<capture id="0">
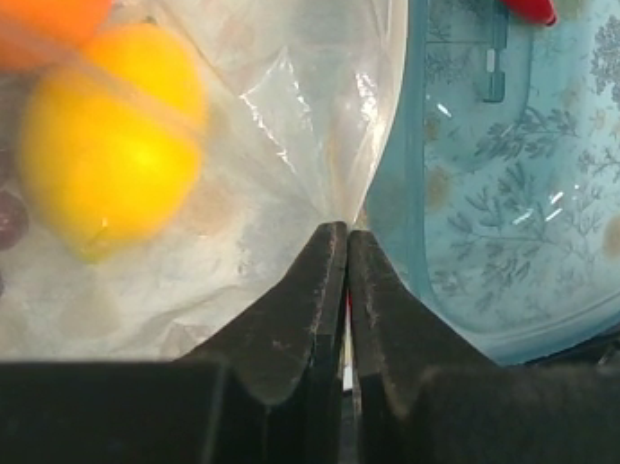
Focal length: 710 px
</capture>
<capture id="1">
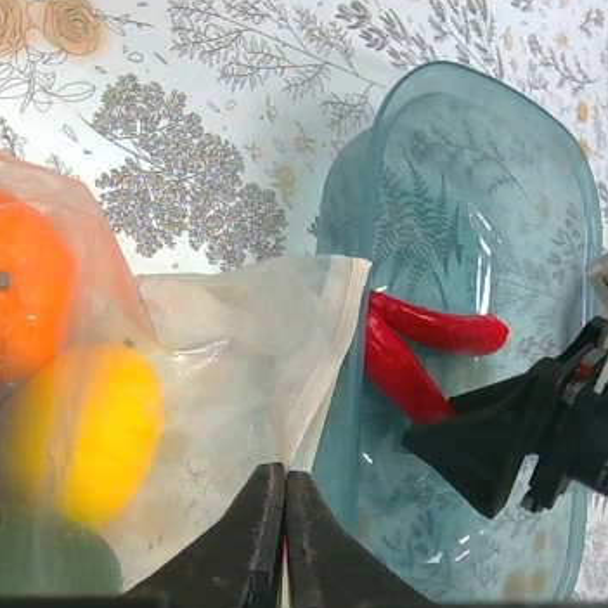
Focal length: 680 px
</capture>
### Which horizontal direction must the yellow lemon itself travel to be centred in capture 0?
right

